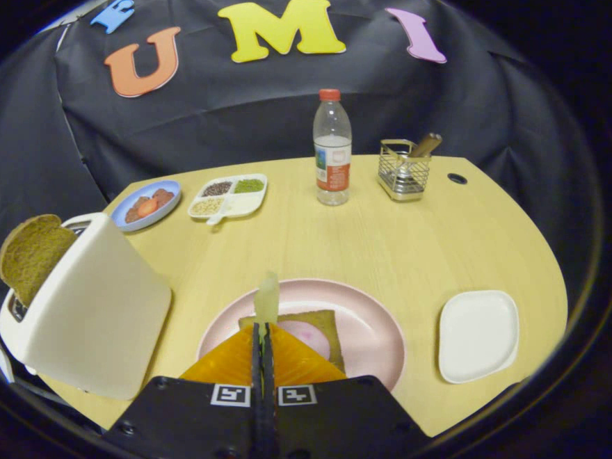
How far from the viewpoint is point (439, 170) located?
1.759 ft

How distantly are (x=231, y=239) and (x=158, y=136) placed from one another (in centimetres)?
59.1

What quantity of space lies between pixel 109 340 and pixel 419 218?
497 mm

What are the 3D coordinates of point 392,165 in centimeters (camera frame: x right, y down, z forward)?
(17.4, -14.1, 40.0)

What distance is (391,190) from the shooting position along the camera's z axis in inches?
16.66

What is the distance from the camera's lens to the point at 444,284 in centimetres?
26.4

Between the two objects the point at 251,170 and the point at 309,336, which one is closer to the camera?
the point at 309,336

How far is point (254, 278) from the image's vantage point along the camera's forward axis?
0.297m

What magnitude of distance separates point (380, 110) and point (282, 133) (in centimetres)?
35.8

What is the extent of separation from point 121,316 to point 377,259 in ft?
1.099

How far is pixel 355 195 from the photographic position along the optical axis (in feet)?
1.505

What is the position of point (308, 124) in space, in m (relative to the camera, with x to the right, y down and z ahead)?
(0.021, -0.390, 0.659)

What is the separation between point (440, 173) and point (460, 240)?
11.72 inches

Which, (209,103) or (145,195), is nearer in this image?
(145,195)

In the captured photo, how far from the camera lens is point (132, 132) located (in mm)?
549

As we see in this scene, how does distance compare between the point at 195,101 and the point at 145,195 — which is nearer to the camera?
the point at 145,195

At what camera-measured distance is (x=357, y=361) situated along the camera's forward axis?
18.5 centimetres

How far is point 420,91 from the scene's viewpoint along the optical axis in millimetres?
561

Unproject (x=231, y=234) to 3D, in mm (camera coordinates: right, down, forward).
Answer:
(-129, 9, 378)

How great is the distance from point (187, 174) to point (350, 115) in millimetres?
579

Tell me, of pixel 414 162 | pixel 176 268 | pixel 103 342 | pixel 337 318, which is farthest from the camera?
pixel 414 162

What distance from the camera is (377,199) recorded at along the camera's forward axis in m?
0.440

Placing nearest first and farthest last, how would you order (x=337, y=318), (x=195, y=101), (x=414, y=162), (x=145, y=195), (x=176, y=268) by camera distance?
(x=337, y=318), (x=176, y=268), (x=414, y=162), (x=145, y=195), (x=195, y=101)
